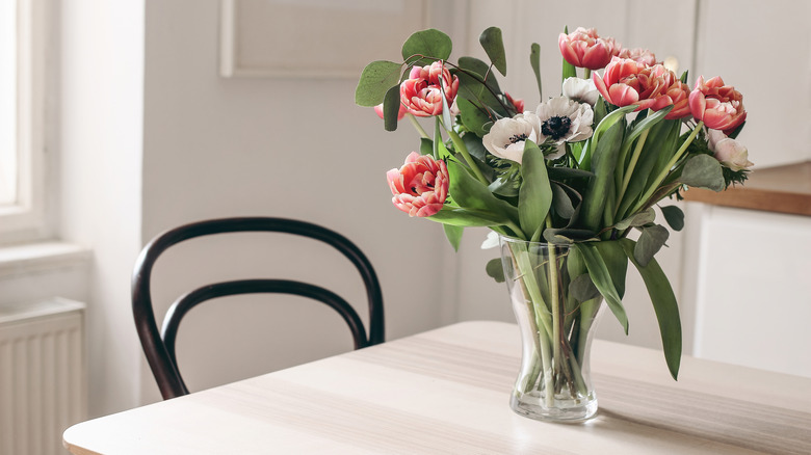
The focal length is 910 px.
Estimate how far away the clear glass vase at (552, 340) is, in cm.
101.7
